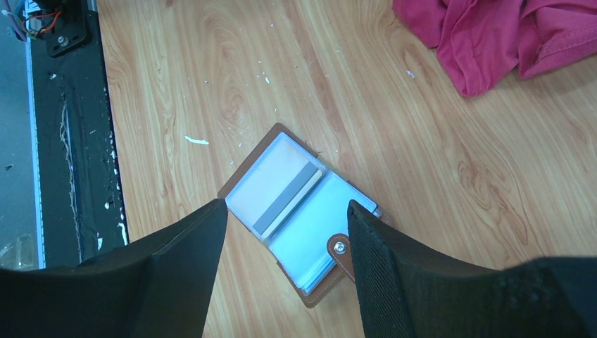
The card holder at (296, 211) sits two hundred ninety-one millimetres from the camera.
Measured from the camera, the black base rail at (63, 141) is three hundred ninety-six millimetres away.
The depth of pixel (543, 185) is two hundred fifty-one millimetres.
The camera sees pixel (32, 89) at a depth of four hundred thirty-eight millimetres.
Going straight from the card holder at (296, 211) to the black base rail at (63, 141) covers three hundred thirty-four millimetres.
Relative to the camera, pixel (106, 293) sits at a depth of fifty-eight millimetres.
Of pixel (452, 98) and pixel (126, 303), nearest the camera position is pixel (126, 303).
